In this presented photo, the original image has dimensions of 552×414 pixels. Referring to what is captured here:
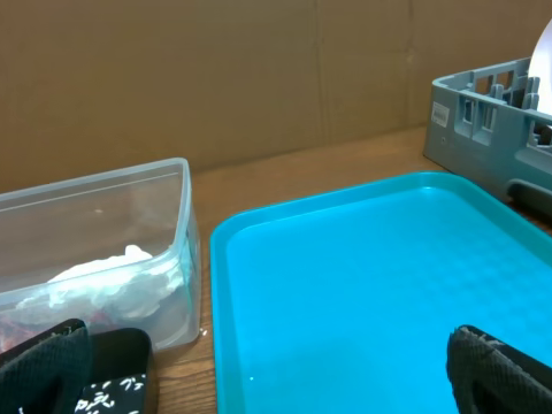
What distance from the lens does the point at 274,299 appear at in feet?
1.104

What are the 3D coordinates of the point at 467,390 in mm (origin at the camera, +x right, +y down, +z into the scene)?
(45, 43, 87)

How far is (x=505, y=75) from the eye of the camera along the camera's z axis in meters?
0.541

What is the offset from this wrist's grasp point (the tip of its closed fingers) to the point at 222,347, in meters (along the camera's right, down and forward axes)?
(-0.039, 0.074, 0.189)

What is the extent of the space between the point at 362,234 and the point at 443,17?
380 millimetres

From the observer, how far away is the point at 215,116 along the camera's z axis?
22.76 inches

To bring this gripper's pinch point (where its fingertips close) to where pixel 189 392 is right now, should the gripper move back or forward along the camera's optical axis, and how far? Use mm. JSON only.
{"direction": "forward", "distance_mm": 176}

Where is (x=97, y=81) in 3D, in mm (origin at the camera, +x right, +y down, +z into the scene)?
(-258, -182, 533)

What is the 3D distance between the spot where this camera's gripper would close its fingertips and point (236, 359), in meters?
0.210

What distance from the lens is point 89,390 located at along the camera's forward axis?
0.276 meters

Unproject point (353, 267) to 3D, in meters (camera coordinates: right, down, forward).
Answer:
(0.074, 0.057, 0.356)

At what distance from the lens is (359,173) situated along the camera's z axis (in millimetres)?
527

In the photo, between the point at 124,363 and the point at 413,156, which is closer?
the point at 124,363

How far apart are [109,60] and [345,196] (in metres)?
0.378

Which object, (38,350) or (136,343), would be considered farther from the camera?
(136,343)

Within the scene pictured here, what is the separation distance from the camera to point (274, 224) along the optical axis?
17.29 inches

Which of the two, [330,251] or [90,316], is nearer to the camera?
[90,316]

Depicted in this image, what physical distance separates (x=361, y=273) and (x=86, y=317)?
23.2cm

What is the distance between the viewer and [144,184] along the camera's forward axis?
1.327ft

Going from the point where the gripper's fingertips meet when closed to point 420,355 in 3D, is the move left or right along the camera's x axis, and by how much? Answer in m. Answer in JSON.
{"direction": "right", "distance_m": 0.105}

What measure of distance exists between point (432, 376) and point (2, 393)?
256 mm

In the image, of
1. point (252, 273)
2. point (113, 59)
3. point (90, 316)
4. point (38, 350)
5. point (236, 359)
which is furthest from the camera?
point (113, 59)

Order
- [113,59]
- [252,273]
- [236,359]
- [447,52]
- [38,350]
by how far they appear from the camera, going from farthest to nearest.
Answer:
[447,52] → [113,59] → [252,273] → [236,359] → [38,350]

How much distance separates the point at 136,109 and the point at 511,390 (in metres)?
0.579

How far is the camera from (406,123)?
2.068 ft

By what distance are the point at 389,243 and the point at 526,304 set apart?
0.125 metres

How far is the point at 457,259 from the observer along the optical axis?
34.4 cm
